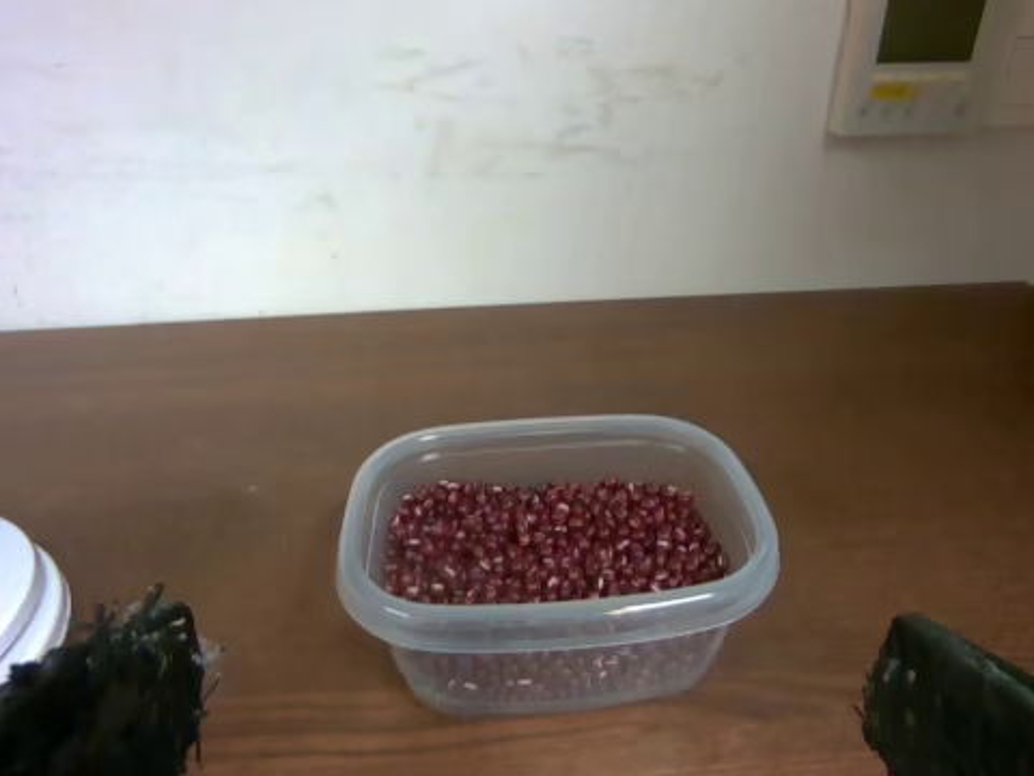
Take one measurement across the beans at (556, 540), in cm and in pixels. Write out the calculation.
True span: about 13.5 cm
Edge pixels: (388, 543), (713, 539)
Apparent span = sqrt((713 - 388)^2 + (543 - 539)^2) = 325 px
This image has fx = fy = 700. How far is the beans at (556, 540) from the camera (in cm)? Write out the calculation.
Depth = focal length * true span / apparent span = 700 * 13.5 / 325 = 29.1 cm
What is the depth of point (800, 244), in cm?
63.9
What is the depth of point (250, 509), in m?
0.385
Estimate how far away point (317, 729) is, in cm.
26.9
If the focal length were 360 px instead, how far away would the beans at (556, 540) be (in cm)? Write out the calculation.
Depth = focal length * true span / apparent span = 360 * 13.5 / 325 = 15.0 cm
